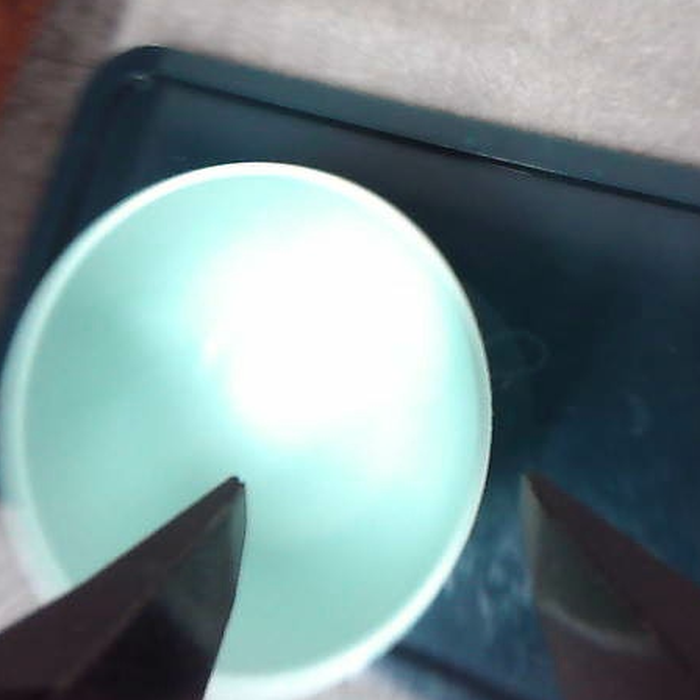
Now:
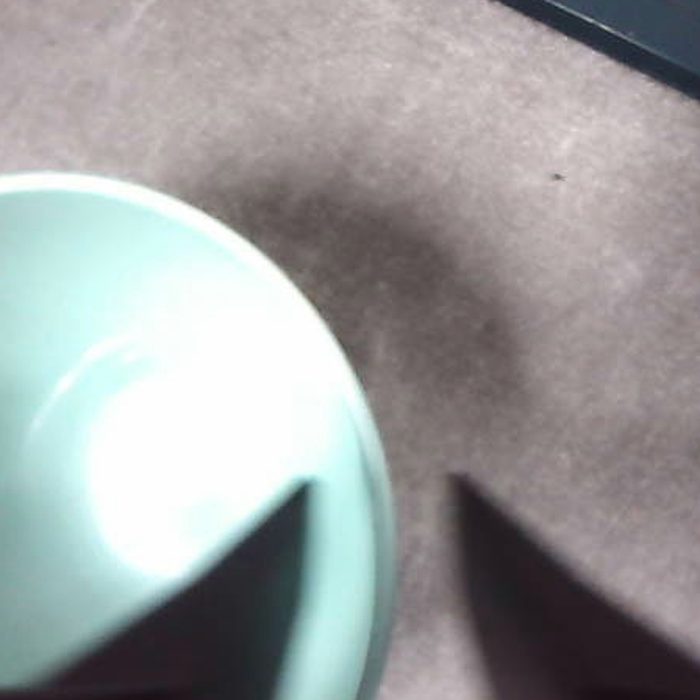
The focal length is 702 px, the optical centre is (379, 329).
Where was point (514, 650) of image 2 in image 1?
on the gripper
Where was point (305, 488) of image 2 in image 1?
on the gripper
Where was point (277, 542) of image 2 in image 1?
on the gripper
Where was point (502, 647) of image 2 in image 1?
on the gripper
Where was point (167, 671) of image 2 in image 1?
on the gripper
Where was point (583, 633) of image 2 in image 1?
on the gripper
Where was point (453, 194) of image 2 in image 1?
out of view
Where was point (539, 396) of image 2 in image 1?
out of view
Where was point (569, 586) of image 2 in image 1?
on the gripper
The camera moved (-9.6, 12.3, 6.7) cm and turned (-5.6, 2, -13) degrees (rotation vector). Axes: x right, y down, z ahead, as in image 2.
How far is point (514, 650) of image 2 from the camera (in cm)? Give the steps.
Match in image 1: it moves with the camera, so can't triangulate
Depth by eye ≈ 8.0 cm
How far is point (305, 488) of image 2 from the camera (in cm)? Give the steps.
Match in image 1: it moves with the camera, so can't triangulate
Depth by eye ≈ 11.6 cm
